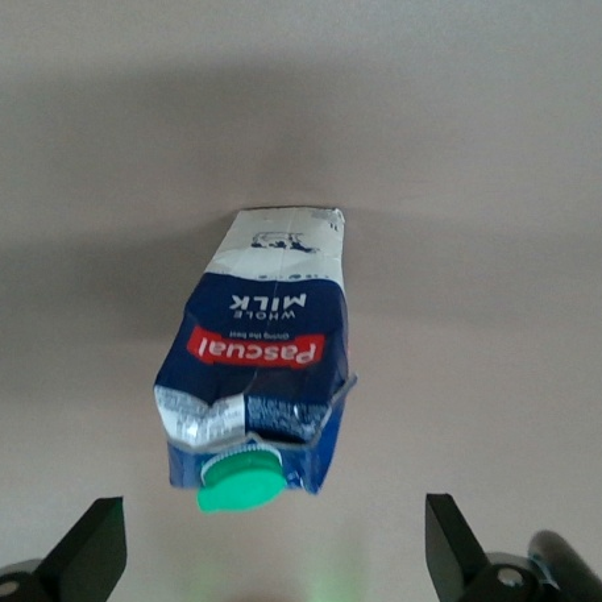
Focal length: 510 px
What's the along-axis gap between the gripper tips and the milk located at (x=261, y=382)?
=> 2.9 centimetres from the fingertips.
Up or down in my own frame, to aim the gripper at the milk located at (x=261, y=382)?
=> Move the gripper up.
